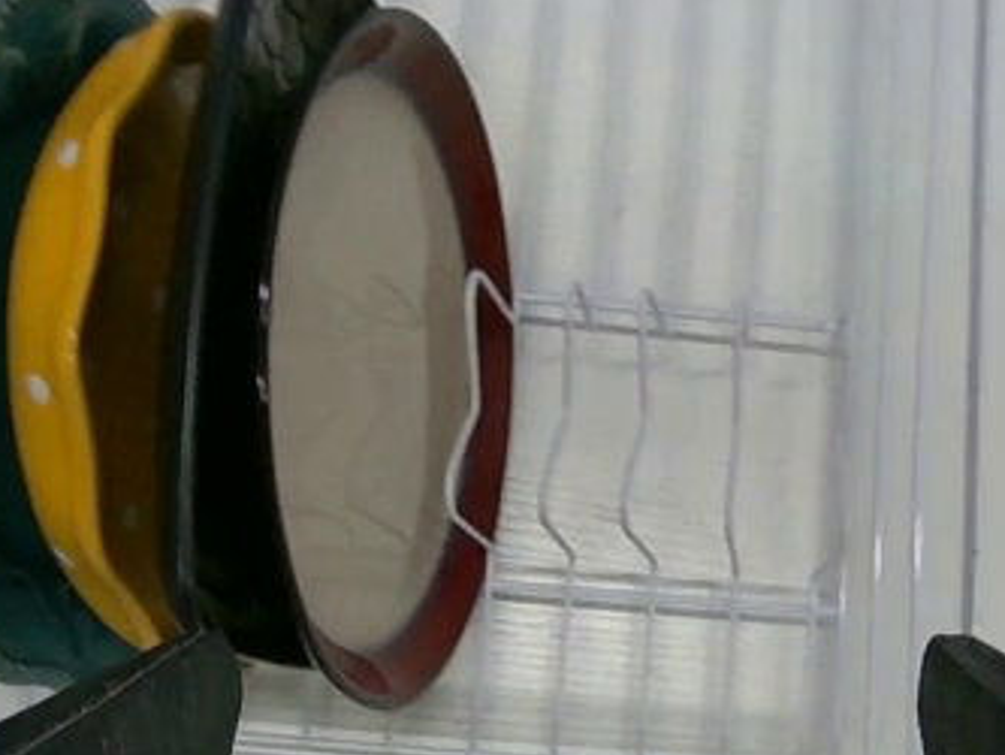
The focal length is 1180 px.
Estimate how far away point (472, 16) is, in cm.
48.9
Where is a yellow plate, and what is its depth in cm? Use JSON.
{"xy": [73, 351], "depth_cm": 25.8}
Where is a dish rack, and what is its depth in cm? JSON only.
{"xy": [695, 80], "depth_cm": 49.5}
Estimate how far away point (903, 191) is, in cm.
49.5
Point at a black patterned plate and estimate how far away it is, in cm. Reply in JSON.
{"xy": [258, 170], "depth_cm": 26.0}
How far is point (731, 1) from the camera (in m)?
0.503
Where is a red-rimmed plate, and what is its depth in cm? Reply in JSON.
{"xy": [378, 351], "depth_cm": 37.0}
